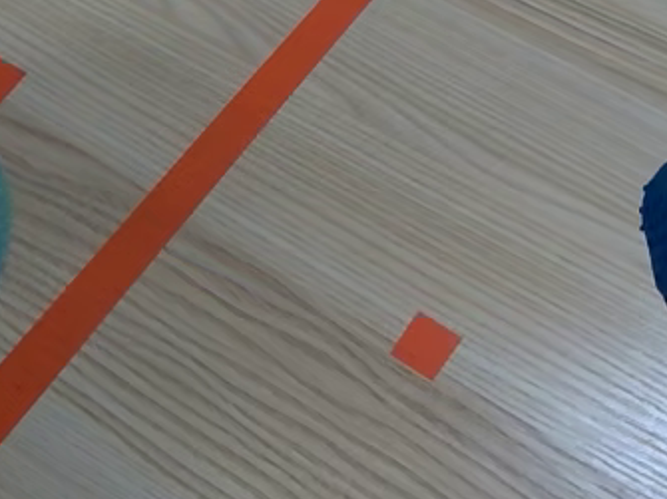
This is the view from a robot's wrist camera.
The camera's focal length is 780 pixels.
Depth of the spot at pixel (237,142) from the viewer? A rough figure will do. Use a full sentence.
The distance between the lens and the spot at pixel (237,142) is 13 inches.
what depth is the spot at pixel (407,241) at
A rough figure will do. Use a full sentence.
The camera is separated from the spot at pixel (407,241) by 12 inches.
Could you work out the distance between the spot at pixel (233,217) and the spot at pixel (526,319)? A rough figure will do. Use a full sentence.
The spot at pixel (526,319) lies at a distance from the spot at pixel (233,217) of about 5 inches.
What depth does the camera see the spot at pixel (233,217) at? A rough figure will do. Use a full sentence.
Relative to the camera, the spot at pixel (233,217) sits at a depth of 12 inches.
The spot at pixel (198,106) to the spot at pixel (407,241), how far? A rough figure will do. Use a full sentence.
The distance of the spot at pixel (198,106) from the spot at pixel (407,241) is about 4 inches.
